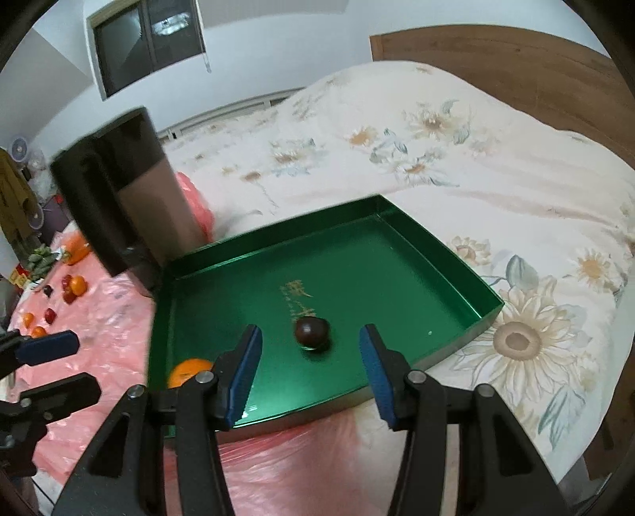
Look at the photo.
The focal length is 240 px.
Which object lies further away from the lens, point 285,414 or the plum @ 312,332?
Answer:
the plum @ 312,332
